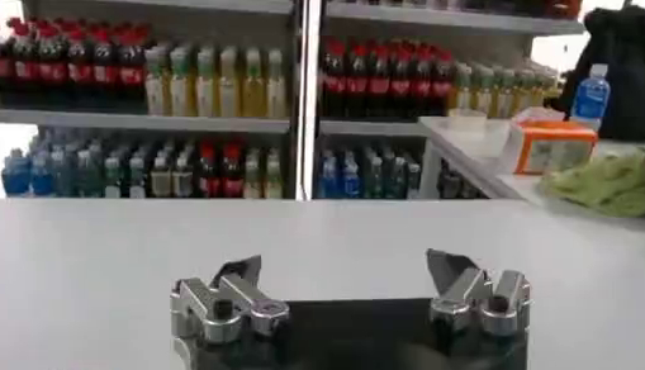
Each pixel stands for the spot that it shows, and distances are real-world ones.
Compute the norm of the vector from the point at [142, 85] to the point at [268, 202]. 34.4 in
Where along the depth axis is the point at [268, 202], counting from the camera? 24.0 in
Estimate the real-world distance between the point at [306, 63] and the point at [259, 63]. 8.4 in
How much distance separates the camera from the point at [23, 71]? 47.6 in
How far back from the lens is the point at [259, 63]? 50.3 in
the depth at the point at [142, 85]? 50.2 in
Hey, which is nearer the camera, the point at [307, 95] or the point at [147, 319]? the point at [147, 319]
